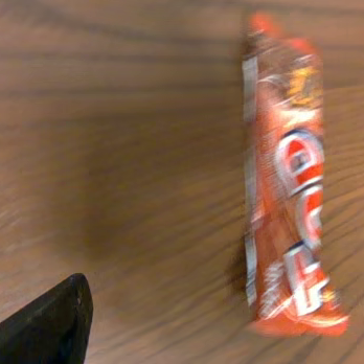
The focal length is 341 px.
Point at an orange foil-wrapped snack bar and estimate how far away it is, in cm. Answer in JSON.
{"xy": [291, 186], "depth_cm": 17.2}
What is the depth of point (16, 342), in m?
0.066
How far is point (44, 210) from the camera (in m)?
0.159
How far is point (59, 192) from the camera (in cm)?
16.3
